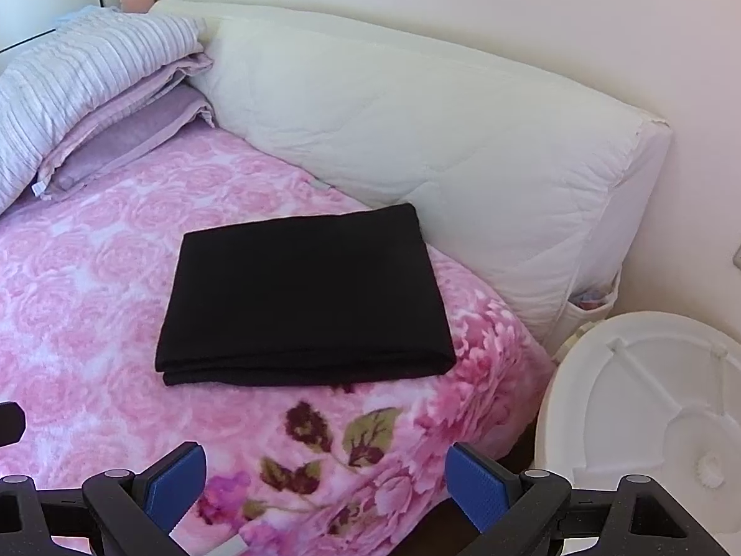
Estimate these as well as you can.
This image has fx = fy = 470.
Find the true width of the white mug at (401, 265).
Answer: I can't see the white mug here.
Point to a pink rose blanket, then give the depth in inches.
Answer: (43, 311), 24.7 inches
Give the pixel coordinates of a white quilted mattress.
Answer: (416, 112)
